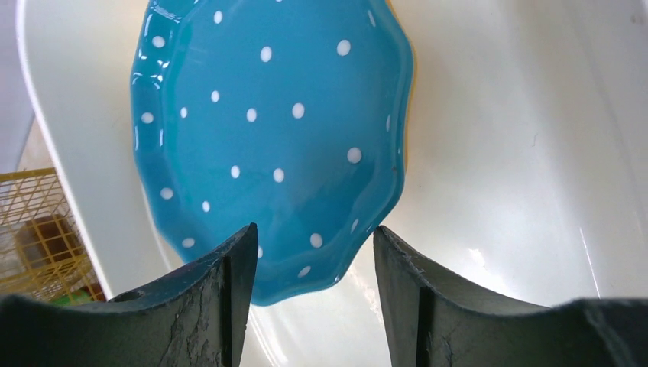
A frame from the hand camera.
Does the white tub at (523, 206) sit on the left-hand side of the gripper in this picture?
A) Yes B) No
B
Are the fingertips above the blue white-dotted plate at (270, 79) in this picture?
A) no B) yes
A
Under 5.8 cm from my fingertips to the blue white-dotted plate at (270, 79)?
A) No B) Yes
A
